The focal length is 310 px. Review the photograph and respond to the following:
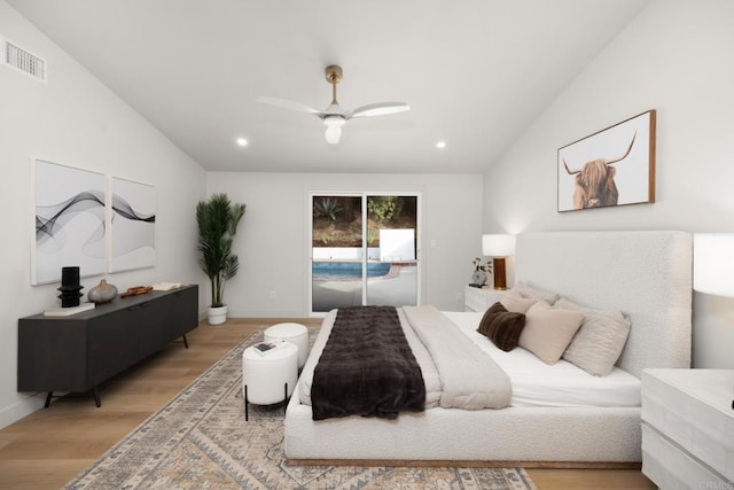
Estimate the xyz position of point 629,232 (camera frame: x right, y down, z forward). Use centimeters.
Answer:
(177, -9, 207)

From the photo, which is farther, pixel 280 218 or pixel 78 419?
pixel 280 218

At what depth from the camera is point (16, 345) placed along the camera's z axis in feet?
7.32

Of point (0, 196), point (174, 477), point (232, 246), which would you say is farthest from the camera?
point (232, 246)

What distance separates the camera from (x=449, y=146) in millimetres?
4148

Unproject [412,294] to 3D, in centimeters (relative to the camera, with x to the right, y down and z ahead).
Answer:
(76, 83, 517)

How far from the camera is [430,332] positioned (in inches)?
98.8

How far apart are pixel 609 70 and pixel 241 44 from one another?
9.81 ft

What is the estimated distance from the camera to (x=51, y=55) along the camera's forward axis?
2.46 metres

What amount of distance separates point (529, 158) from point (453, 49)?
1.69 metres

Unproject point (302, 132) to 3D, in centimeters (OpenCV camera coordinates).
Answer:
(-82, -142, 388)

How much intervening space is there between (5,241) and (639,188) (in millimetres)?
4496

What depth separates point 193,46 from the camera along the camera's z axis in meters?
2.57

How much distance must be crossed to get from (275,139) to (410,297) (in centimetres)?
319

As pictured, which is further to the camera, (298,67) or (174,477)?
(298,67)

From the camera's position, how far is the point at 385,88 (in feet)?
9.86

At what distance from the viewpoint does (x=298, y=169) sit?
4.87 meters

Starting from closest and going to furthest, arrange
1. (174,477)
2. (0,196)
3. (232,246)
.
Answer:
(174,477)
(0,196)
(232,246)

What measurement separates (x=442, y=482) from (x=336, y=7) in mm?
3120

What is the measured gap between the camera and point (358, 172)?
497cm

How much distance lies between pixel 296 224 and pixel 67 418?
337 cm

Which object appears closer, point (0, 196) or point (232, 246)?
point (0, 196)

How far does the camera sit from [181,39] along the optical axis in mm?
2504
